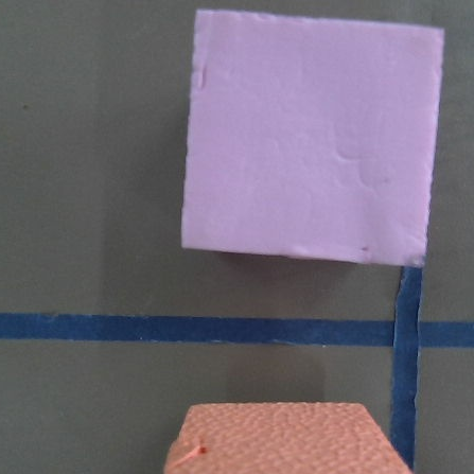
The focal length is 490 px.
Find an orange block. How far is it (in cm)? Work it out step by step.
Pixel: (248, 455)
Edges: (168, 455), (398, 455)
Span in the image = 398 - 168 = 230 px
True span ≈ 5.8 cm
Distance = focal length × true span / span in the image = 490 × 5.8 / 230 = 12.4 cm
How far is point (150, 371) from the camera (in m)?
0.184
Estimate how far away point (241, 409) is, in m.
0.153
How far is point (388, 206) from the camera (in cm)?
12.4
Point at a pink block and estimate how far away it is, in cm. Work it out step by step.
Pixel: (314, 119)
Edges: (189, 128), (434, 147)
Span in the image = √((434 - 189)² + (147 - 128)²) = 246 px
True span ≈ 6.2 cm
Distance = focal length × true span / span in the image = 490 × 6.2 / 246 = 12.3 cm
